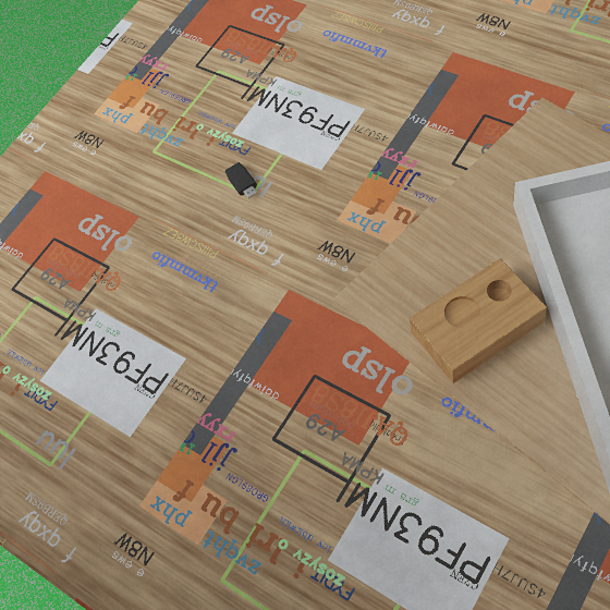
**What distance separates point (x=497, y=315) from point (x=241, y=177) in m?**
about 0.22m

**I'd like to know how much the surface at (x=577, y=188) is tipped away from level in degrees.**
about 89°

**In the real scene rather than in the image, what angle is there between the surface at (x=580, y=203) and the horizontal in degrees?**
about 0°

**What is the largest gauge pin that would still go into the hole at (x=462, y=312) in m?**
about 0.02m

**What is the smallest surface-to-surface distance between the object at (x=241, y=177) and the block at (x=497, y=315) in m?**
about 0.16m

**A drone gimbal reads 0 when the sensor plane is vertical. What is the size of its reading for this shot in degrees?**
about 60°

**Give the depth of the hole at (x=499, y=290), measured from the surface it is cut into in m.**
about 0.01m

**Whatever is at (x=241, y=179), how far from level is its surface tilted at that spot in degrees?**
about 0°

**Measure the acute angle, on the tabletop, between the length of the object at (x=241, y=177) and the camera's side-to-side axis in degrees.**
about 59°

